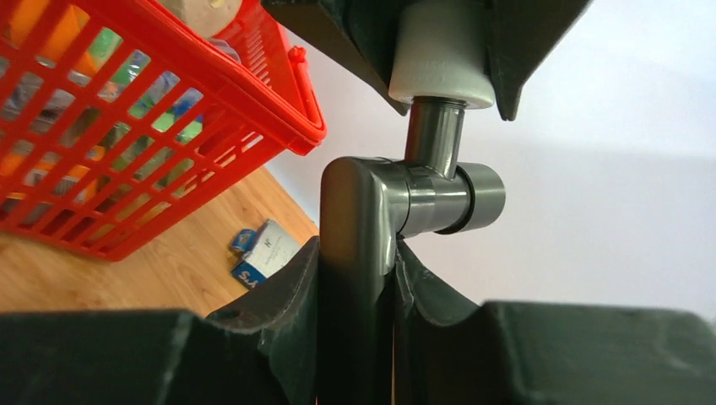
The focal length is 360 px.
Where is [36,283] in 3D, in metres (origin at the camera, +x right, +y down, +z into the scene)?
(-0.246, 0.064, 0.278)

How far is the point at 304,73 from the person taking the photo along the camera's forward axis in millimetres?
321

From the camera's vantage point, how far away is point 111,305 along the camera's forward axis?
312 mm

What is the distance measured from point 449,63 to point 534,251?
68.1 cm

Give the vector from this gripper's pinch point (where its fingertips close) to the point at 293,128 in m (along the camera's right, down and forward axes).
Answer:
(-0.034, -0.065, 0.089)

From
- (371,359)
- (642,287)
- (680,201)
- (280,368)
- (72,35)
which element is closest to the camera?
(280,368)

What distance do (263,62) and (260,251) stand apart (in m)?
0.232

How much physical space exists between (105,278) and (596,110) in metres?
0.732

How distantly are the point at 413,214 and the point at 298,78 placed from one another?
0.237 m

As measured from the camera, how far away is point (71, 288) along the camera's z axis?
29.5 centimetres

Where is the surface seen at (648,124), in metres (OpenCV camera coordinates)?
(0.494, -0.128, 0.602)

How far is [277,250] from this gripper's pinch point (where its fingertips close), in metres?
0.369

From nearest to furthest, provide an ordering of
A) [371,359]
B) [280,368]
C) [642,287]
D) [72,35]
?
[280,368], [371,359], [72,35], [642,287]

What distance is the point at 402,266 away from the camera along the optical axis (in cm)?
10.5

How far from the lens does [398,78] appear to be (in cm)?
12.3

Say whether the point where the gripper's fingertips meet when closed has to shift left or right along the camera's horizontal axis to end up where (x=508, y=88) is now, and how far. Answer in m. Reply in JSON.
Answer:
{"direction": "right", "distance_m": 0.055}

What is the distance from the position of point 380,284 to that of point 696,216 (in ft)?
2.584

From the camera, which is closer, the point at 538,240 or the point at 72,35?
the point at 72,35

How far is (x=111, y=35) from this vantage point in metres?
0.189

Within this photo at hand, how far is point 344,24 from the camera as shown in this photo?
10.4 cm

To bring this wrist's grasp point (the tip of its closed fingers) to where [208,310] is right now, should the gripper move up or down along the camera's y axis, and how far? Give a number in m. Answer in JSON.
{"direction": "down", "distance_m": 0.101}

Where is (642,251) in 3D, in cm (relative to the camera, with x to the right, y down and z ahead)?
(53.3, 9.5, 66.2)

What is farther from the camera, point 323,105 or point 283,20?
point 323,105

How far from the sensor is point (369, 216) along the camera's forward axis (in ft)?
0.339

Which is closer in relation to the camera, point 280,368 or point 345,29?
point 280,368

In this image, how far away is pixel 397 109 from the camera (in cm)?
14.9

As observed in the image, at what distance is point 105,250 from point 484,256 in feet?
2.050
